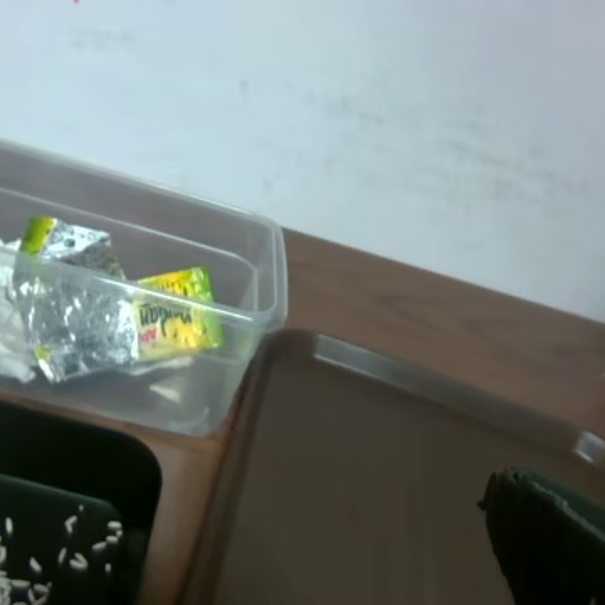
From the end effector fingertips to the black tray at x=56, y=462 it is 7.7 in.
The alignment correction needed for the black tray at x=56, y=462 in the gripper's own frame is 3.4 in left and 4.5 in down.
